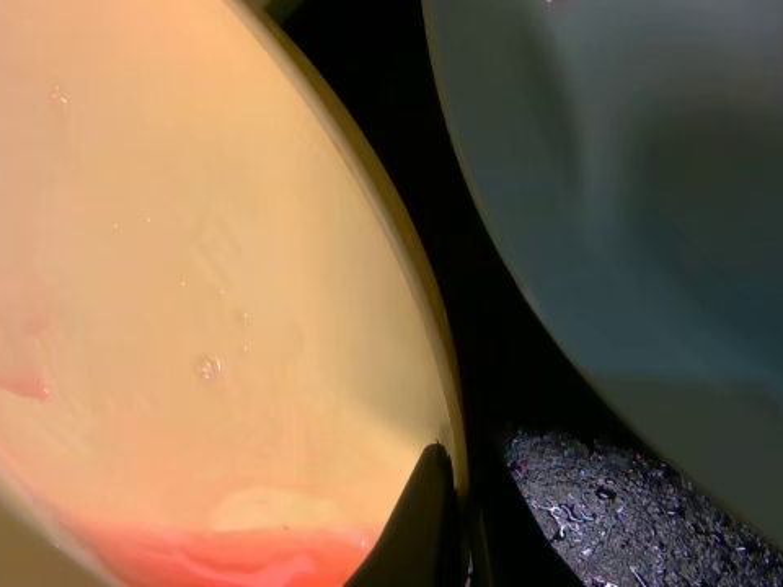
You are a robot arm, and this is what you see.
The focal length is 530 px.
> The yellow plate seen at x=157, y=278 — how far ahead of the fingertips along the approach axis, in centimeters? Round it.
~4cm
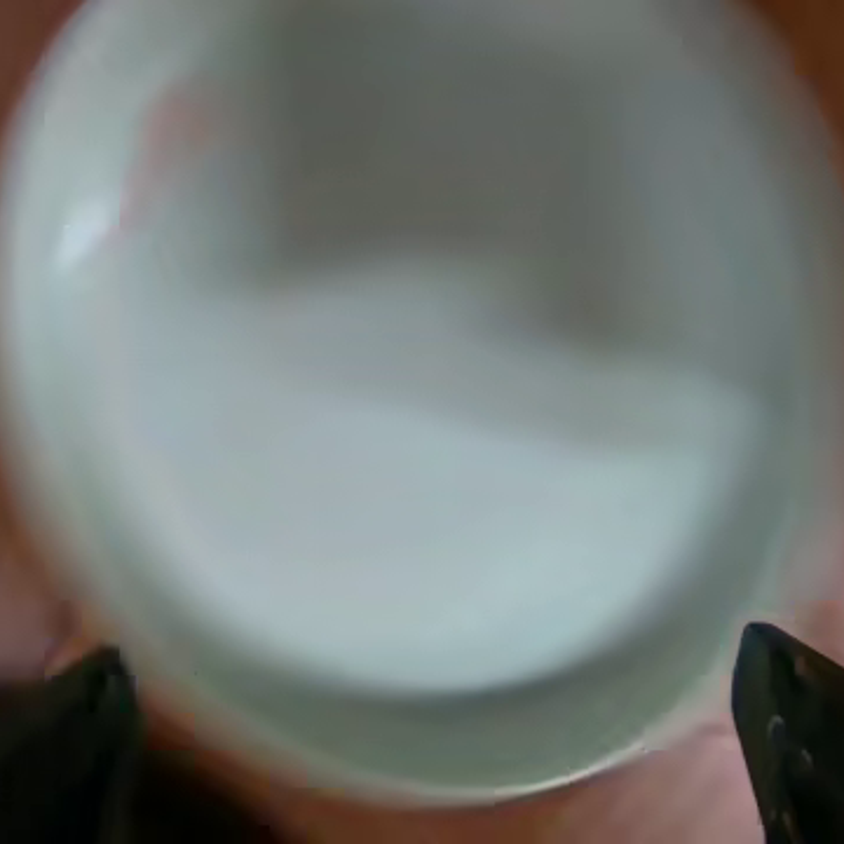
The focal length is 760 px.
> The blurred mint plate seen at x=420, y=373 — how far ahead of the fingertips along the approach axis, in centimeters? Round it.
~9cm
